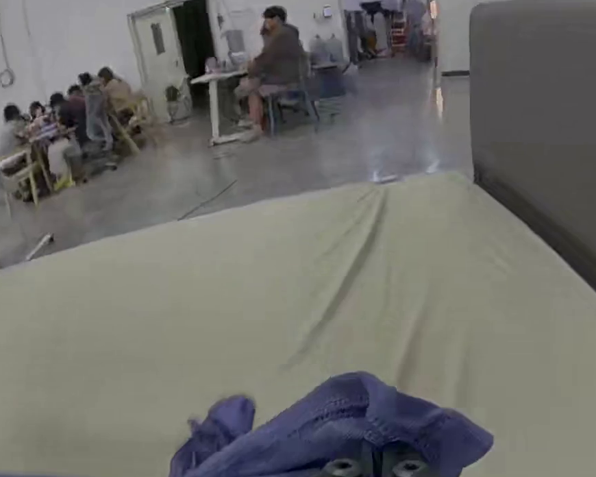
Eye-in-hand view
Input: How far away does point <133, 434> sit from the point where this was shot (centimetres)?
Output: Estimated at 51.5 cm.
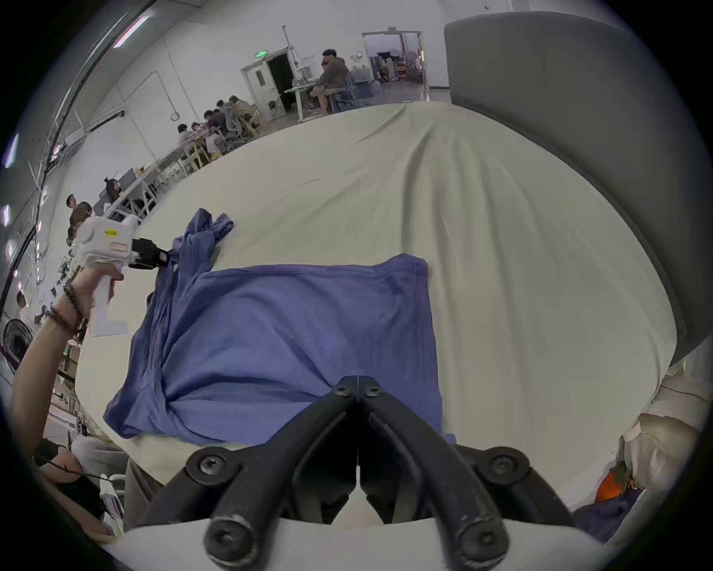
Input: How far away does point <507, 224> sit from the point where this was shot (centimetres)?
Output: Estimated at 24.5 cm.
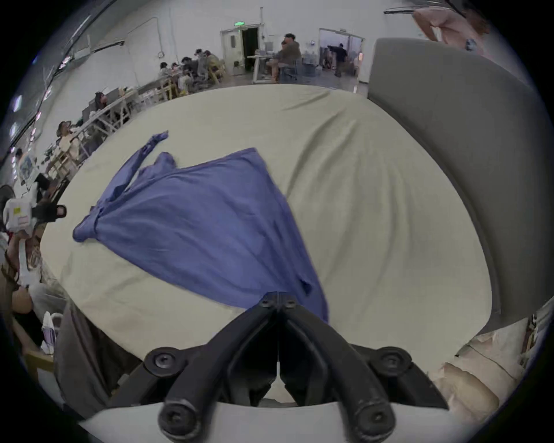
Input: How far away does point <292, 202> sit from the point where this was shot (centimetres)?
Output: Estimated at 27.9 cm.
